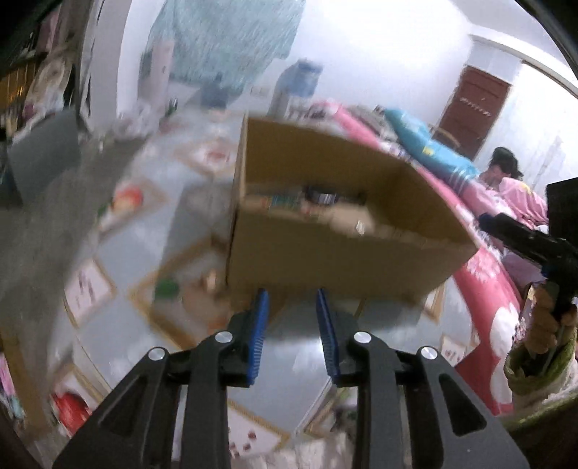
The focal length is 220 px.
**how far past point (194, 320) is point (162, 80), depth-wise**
109.9 cm

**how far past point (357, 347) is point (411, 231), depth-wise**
27.7 cm

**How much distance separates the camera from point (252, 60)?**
151.4 cm

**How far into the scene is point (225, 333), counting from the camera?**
8.0 cm

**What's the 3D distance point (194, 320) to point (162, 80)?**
208.6 cm

